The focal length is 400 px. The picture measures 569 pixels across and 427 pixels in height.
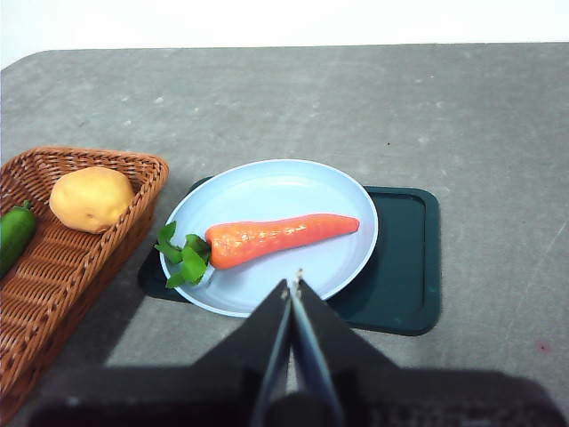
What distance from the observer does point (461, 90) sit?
55.5cm

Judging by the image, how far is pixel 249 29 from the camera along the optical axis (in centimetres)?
73.5

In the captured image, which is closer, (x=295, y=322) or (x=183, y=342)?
(x=295, y=322)

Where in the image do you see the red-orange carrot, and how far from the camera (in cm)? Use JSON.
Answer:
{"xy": [280, 237], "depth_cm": 35.0}

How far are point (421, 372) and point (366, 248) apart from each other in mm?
282

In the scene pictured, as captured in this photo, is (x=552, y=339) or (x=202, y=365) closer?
(x=202, y=365)

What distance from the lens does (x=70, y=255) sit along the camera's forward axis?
15.66 inches

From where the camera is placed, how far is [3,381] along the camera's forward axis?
0.835ft

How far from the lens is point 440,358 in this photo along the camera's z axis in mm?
291

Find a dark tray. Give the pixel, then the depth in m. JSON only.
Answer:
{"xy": [404, 268], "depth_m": 0.346}

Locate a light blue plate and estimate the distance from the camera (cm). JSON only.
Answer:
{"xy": [268, 190], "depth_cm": 42.4}

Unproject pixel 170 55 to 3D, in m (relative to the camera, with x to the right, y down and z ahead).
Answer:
(-0.236, -0.305, 0.784)

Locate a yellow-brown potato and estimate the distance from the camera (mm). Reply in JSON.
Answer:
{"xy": [92, 198], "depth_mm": 375}

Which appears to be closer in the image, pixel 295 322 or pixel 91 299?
pixel 295 322

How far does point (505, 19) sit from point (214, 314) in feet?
2.015

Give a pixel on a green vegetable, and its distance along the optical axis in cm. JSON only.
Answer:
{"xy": [13, 233], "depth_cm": 39.4}

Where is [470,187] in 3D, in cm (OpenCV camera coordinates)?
(18.5, -2.6, 41.5)

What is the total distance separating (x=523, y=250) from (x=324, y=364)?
1.090 feet

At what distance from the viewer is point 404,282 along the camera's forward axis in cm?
33.5

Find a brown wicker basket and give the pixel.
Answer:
[62, 277]

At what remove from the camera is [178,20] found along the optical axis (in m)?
0.758

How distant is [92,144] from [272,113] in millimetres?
260

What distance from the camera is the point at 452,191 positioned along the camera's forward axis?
41.2 cm
